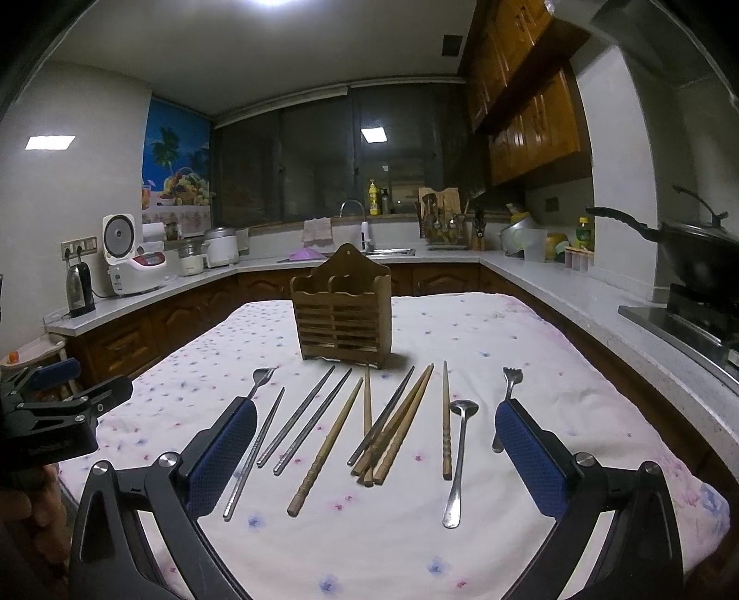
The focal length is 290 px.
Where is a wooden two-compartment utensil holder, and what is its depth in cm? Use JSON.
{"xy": [342, 303], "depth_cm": 41.9}
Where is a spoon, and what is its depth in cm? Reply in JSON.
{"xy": [465, 409], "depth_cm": 31.2}
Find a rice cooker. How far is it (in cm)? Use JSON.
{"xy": [219, 246], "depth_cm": 173.7}
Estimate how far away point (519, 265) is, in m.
1.091
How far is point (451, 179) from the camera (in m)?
1.922
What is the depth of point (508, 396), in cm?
32.5
